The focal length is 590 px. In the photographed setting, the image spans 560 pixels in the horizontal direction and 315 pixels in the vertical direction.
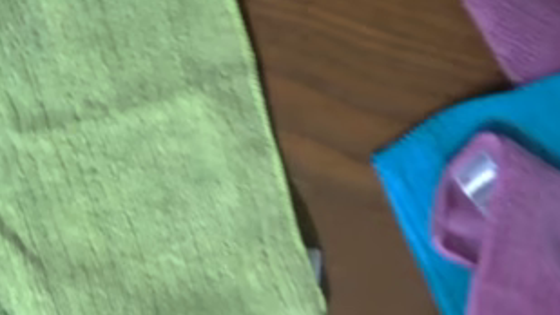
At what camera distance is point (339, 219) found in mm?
312

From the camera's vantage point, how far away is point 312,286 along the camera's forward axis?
12.00 inches

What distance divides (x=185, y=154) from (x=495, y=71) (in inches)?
6.42

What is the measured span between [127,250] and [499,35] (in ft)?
0.709

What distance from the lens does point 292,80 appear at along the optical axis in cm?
29.9

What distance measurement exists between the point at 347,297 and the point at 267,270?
0.049 metres

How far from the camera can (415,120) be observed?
306 mm

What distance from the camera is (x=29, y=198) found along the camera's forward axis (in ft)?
0.976

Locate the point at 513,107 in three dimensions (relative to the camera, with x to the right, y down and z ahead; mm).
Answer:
(112, -24, 289)

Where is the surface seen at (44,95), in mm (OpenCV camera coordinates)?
(-119, -32, 290)

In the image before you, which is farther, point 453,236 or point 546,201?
point 453,236

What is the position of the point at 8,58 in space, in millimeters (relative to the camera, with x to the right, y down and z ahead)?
(-136, -49, 285)

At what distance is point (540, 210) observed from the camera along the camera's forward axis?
0.281 m

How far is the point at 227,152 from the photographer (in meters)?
0.299

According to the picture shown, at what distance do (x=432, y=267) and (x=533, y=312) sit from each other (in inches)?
2.04

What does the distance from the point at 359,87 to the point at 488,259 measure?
0.105 meters

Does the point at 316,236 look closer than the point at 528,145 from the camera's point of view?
No

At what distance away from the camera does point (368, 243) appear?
1.033ft

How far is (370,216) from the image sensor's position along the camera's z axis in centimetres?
31.3

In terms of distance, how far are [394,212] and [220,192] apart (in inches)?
3.61
